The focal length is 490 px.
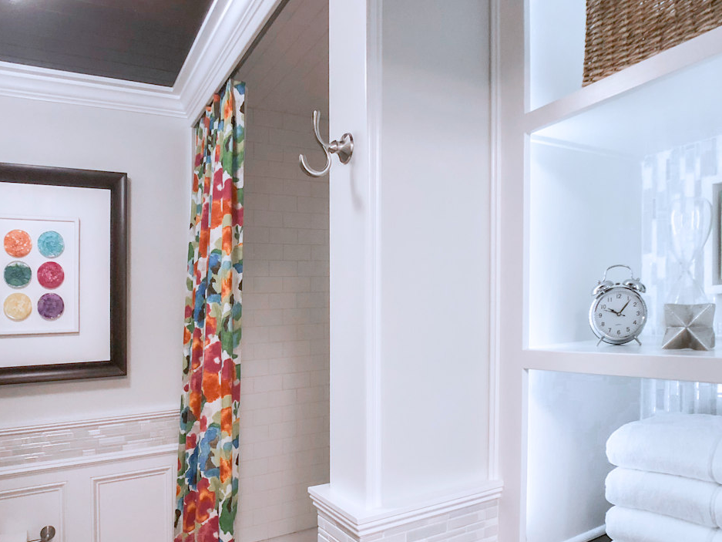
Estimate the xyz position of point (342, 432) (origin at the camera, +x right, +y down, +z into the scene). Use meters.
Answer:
(-0.04, 0.31, 0.93)

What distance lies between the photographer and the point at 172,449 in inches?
85.2

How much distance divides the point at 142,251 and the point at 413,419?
1.72m

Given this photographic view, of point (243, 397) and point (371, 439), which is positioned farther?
point (243, 397)

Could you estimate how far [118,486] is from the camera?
204 centimetres

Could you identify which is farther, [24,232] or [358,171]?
[24,232]

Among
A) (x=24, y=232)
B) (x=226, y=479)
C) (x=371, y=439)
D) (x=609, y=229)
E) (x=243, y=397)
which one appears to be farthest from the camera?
(x=243, y=397)

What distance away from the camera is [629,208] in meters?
1.00

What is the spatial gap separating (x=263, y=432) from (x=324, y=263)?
2.99ft

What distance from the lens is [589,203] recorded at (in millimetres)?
1027

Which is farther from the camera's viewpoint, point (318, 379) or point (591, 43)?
point (318, 379)

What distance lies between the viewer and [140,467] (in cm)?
210

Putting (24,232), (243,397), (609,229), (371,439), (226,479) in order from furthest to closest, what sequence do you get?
(243,397) > (24,232) > (226,479) > (609,229) > (371,439)

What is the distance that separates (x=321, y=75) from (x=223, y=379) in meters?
1.21

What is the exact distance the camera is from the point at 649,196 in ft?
3.21

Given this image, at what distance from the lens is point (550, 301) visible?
3.28 ft

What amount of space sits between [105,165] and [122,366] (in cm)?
88

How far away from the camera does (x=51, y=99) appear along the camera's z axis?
203 centimetres

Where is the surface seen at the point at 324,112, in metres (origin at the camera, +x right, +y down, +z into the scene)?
(-0.19, -0.79, 2.51)

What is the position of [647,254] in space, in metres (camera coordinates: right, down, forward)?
(0.55, -0.03, 0.97)

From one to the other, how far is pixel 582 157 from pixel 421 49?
1.28ft

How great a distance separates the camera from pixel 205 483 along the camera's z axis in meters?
1.69

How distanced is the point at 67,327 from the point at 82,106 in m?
0.94
